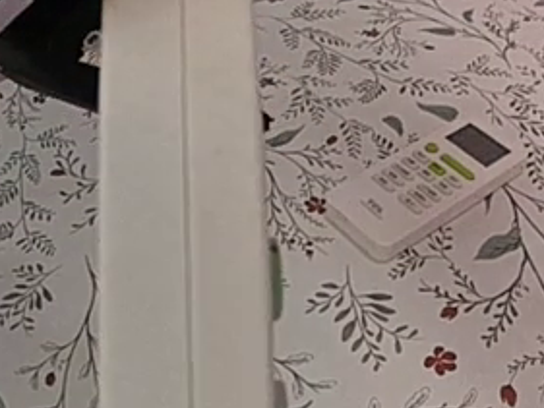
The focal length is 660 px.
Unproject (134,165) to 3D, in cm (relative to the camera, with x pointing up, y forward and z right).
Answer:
(0.4, 7.2, -1.5)

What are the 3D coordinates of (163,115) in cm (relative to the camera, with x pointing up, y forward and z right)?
(1.0, 7.4, -1.2)

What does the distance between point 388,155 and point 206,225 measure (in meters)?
0.377

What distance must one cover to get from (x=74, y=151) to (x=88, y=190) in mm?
45

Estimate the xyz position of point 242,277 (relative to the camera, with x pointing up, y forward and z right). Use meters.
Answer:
(-0.008, 0.070, -0.003)

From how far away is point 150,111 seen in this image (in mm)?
74

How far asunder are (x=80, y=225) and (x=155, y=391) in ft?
1.167

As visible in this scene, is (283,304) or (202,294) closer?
(202,294)

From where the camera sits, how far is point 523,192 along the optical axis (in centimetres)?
40.9

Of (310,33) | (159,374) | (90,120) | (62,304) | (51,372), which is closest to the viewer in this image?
(159,374)

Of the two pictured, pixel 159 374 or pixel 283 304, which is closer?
pixel 159 374

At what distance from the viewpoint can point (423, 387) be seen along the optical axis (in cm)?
31.3

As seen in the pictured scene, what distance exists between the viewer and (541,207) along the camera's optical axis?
0.399m

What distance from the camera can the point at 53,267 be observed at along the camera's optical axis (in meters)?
0.380

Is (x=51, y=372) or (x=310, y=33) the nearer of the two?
(x=51, y=372)

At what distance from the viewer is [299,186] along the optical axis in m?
0.418

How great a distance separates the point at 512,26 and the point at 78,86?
49.3cm

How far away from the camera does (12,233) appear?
1.324ft

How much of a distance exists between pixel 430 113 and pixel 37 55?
1.147 feet

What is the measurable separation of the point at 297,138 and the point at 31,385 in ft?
0.784

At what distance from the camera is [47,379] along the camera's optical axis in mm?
323

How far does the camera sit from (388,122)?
0.462 meters

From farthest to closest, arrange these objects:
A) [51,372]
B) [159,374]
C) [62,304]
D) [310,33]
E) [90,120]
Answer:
[310,33] > [90,120] > [62,304] > [51,372] > [159,374]
